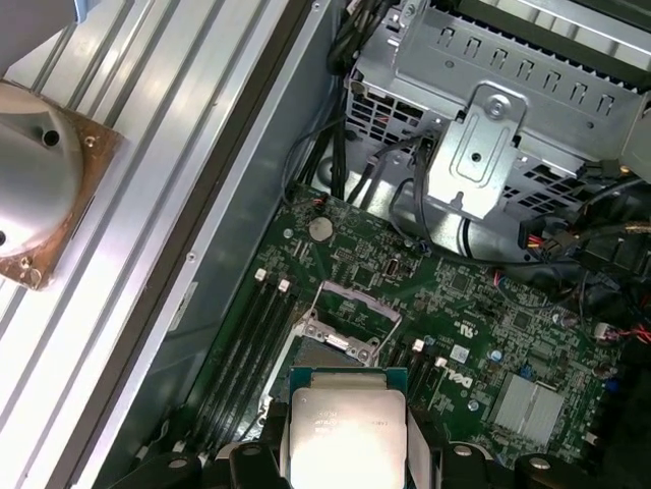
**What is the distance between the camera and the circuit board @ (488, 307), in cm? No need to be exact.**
33 centimetres

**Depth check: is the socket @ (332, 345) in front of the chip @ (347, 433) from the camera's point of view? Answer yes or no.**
No

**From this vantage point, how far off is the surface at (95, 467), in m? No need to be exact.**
0.18 metres

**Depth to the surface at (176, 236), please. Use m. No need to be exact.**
0.19 metres

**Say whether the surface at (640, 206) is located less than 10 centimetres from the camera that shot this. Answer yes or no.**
No

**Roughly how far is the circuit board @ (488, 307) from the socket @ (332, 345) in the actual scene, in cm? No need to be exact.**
13 centimetres

